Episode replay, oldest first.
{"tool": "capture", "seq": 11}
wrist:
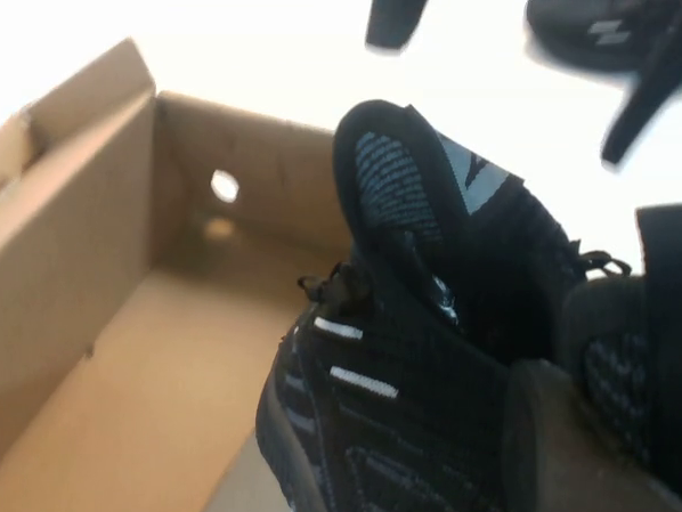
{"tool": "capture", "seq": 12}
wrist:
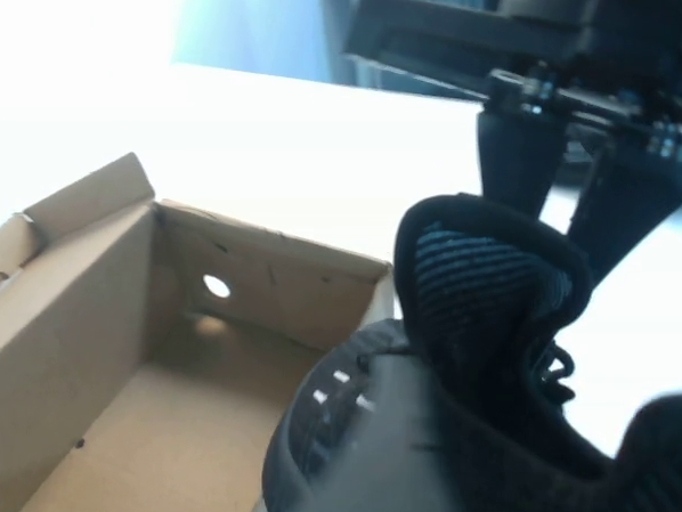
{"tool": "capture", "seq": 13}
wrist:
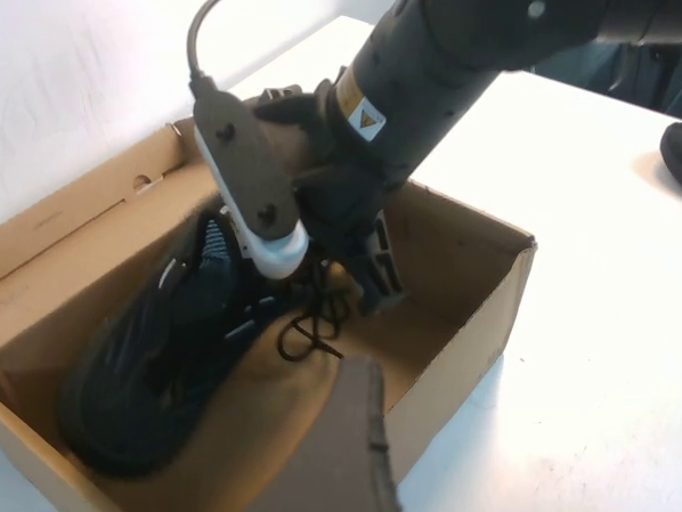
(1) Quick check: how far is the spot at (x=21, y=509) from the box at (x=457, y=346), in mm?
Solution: 319
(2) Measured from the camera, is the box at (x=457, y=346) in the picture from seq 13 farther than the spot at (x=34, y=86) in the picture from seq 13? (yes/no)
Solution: No.
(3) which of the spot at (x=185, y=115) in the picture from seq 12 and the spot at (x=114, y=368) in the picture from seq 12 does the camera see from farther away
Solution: spot at (x=185, y=115) in the picture from seq 12
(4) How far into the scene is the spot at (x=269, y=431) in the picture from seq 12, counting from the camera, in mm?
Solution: 539
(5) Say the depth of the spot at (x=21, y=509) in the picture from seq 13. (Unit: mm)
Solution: 475
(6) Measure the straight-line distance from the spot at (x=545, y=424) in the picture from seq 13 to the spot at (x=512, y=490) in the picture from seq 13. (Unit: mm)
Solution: 61
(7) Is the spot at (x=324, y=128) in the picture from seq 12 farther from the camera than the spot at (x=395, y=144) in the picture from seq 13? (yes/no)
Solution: Yes.
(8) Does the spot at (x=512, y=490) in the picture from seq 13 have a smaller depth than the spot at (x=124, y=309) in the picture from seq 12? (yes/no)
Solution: Yes.
